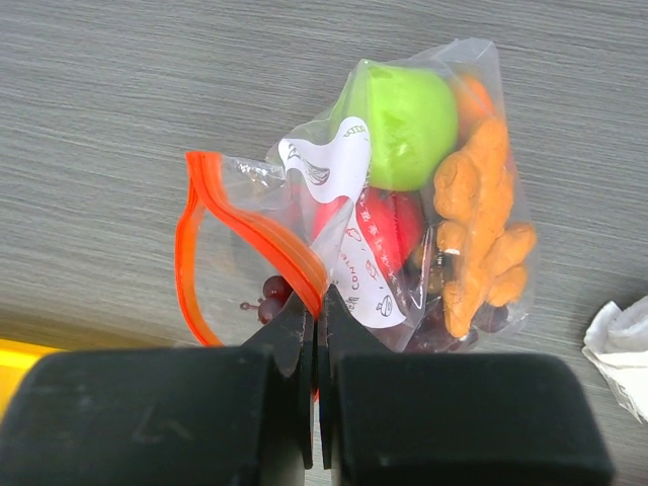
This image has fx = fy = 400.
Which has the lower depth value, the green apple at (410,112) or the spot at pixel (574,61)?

the green apple at (410,112)

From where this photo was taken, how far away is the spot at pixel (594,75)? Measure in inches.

12.9 inches

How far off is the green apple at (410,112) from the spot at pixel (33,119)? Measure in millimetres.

353 millimetres

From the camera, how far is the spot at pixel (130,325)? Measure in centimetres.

36.0 centimetres

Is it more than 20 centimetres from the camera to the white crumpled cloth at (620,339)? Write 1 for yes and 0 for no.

1

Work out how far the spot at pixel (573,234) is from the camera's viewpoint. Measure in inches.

13.0 inches

